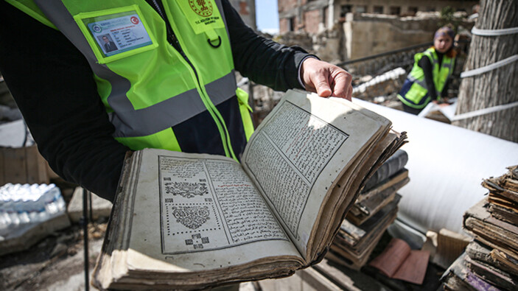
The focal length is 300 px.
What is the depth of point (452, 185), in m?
0.743
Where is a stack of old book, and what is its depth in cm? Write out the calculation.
Location: (370, 214)
Opposite edges: (343, 264), (405, 152)
Size in pixels = sqrt((405 - 343)**2 + (264 - 152)**2) = 128 px
True size ~ 29.7 cm
Depth = focal length * true size / size in pixels = 300 * 29.7 / 128 = 69.6 cm
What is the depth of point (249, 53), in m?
0.693
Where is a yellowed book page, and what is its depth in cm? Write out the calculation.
Location: (200, 216)
Opposite edges: (130, 194), (297, 251)
Size in pixels = sqrt((297 - 130)**2 + (251 - 194)**2) = 176 px
True size ~ 25.6 cm
Depth = focal length * true size / size in pixels = 300 * 25.6 / 176 = 43.6 cm
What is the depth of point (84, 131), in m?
0.495
